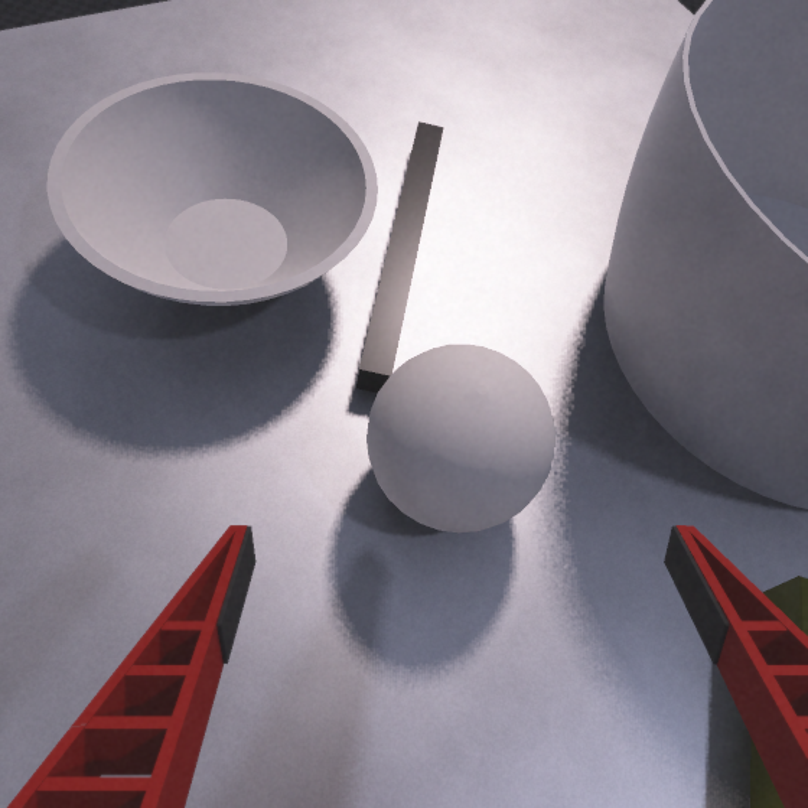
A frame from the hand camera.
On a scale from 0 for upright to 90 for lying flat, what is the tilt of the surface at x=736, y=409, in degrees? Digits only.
11
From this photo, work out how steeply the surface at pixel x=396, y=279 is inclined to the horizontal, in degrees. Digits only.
0
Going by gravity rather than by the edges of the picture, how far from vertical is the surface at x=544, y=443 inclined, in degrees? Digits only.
36
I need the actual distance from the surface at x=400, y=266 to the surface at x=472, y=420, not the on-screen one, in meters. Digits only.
0.099
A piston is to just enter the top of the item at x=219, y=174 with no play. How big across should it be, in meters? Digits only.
0.100
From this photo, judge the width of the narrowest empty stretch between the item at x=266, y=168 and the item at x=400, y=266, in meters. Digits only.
0.020
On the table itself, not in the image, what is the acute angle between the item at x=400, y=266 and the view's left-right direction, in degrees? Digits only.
81
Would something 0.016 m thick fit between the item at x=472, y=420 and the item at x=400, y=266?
nope
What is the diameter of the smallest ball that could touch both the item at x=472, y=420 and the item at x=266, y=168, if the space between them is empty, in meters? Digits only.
0.039
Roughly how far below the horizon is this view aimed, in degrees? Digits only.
59
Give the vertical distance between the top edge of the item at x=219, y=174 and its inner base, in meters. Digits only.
0.033
